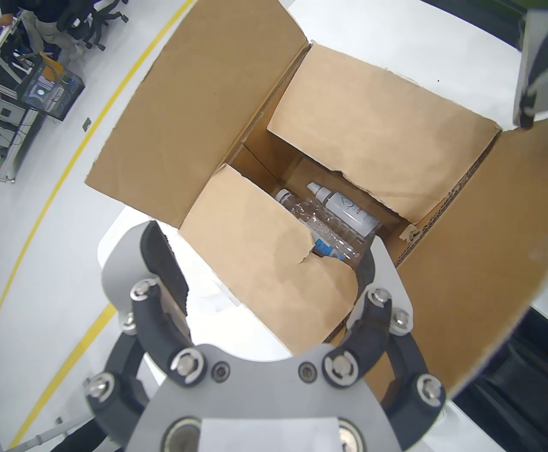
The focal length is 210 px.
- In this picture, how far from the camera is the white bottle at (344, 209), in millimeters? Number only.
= 342
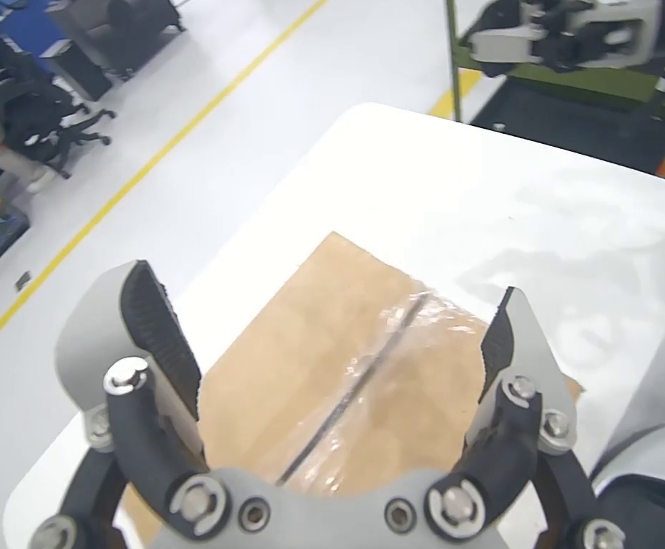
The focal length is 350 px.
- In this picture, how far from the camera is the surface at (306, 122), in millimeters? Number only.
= 1766
